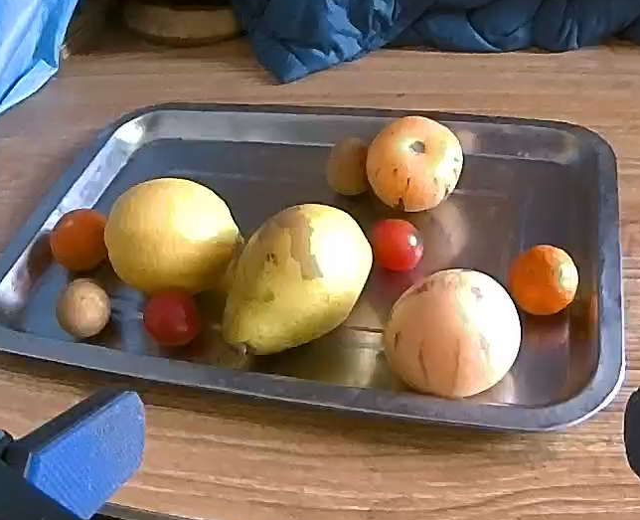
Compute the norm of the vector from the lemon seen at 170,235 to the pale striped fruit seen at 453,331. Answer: 13.4 cm
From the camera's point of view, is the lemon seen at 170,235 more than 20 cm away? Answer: yes
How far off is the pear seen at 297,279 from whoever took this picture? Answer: 29.3 cm
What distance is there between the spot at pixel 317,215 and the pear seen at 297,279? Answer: 3.0 cm
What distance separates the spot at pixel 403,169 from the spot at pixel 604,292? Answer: 11.2 cm
